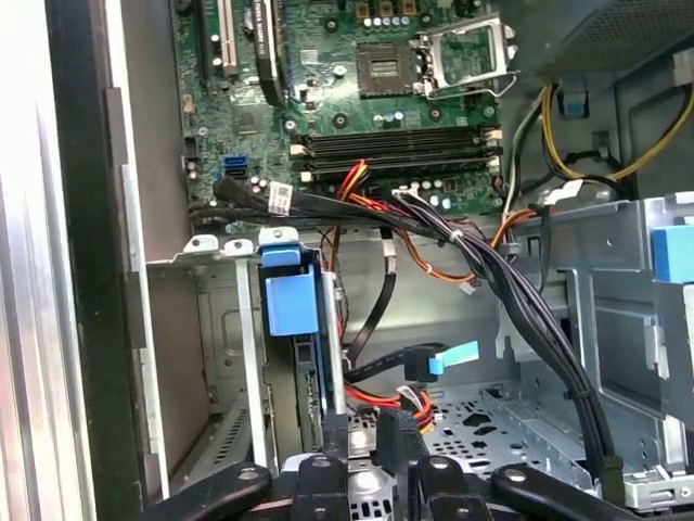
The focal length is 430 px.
Q1. So how far away from us is the point at x=328, y=143 in this picture in inches? Round it. Tell me briefly.
A1. Maybe 13 inches.

Q2. What depth does the camera see the point at x=612, y=68 at in inches? Round it. Tell me briefly.
A2. Estimated at 12 inches.

Q3. Which has the larger distance to the camera, the point at x=445, y=43 or the point at x=582, y=391? Tell me briefly.
A3. The point at x=445, y=43 is further away.

Q4. How far from the camera would you say the point at x=668, y=486 is in inches? Round it. Tell me briefly.
A4. It's roughly 8 inches from the lens.

Q5. Which one's nearer, the point at x=318, y=480 or the point at x=271, y=392? Tell me briefly.
A5. Going with the point at x=318, y=480.

